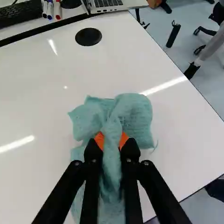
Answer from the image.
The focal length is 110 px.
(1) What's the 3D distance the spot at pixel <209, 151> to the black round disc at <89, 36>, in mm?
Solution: ~469 mm
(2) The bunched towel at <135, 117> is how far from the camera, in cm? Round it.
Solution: ~15 cm
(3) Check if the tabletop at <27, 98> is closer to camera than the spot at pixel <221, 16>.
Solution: yes
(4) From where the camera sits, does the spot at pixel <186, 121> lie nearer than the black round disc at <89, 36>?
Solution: yes
